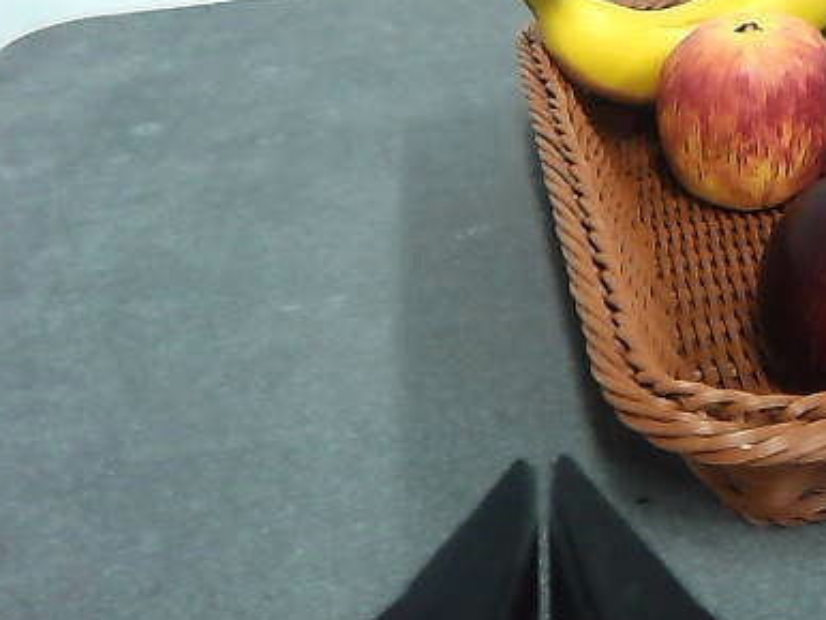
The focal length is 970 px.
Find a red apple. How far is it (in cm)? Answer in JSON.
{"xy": [750, 93], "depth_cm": 34.3}
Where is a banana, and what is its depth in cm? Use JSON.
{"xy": [610, 48], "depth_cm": 39.1}
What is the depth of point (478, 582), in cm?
9.0
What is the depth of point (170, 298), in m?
0.38
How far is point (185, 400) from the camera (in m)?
0.32
